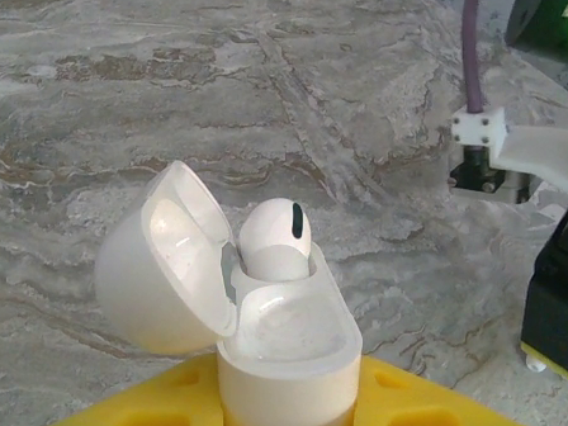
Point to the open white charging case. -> 285,367
